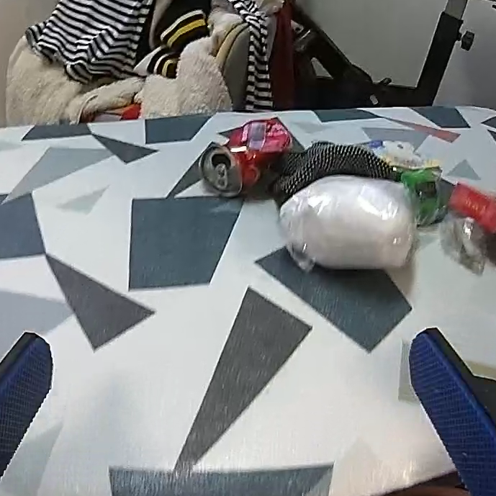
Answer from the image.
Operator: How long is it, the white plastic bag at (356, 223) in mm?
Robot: 104
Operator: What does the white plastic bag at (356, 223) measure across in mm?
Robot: 70
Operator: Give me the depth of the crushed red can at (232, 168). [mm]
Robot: 434
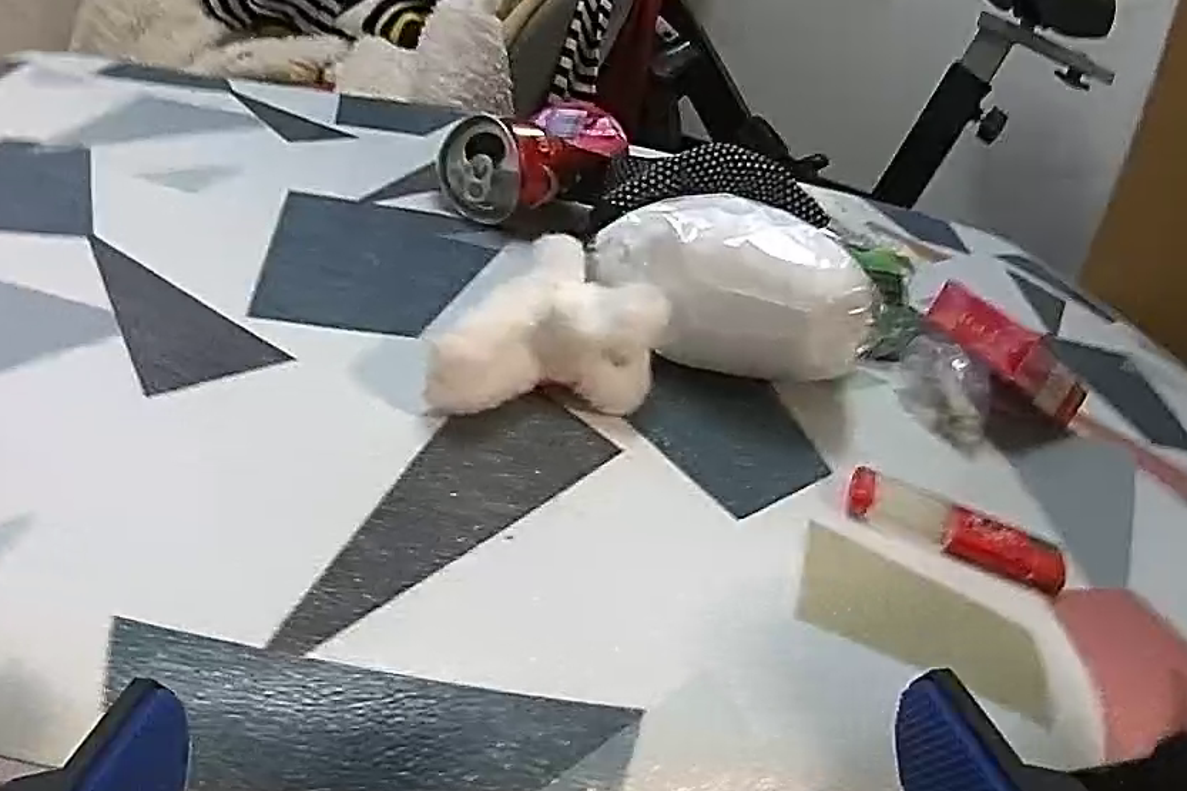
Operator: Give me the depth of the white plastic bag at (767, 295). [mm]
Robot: 292
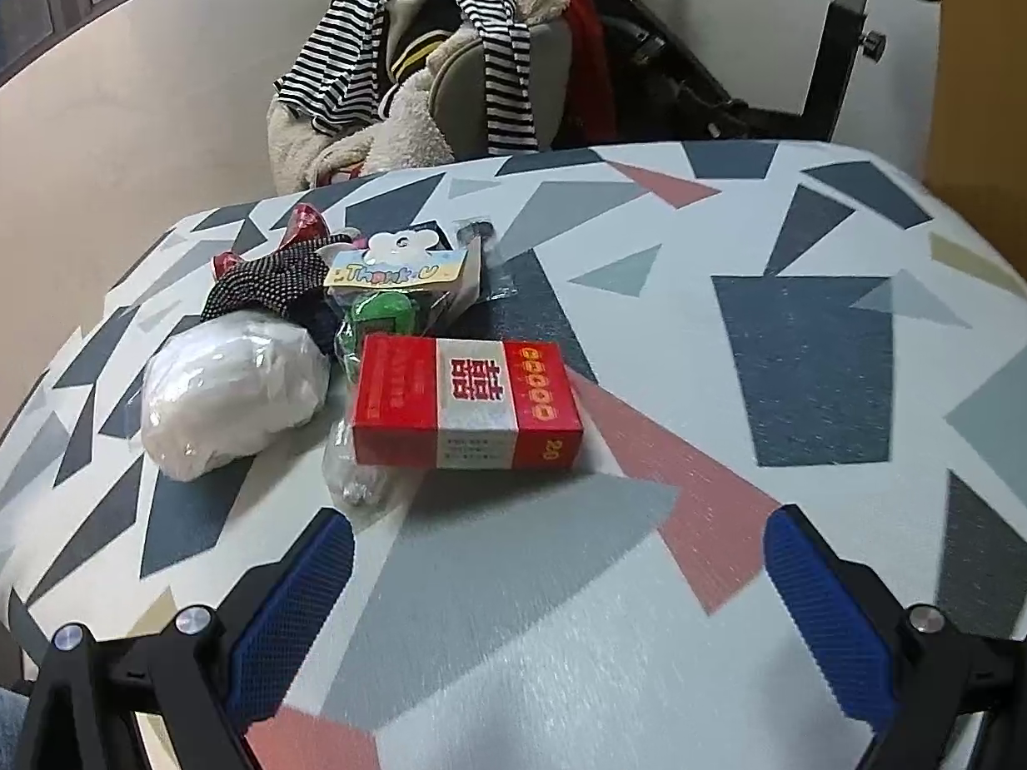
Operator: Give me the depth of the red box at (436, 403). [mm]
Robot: 190
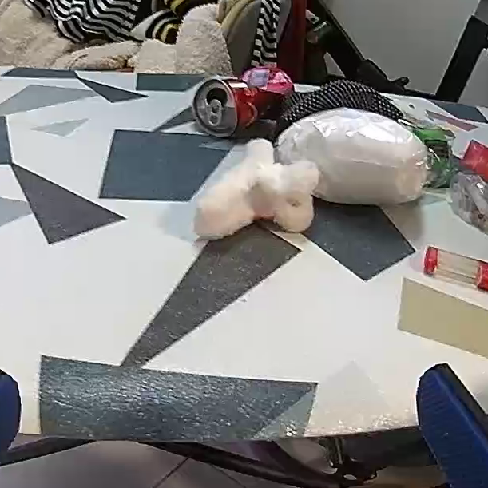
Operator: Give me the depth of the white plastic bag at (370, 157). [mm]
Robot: 303
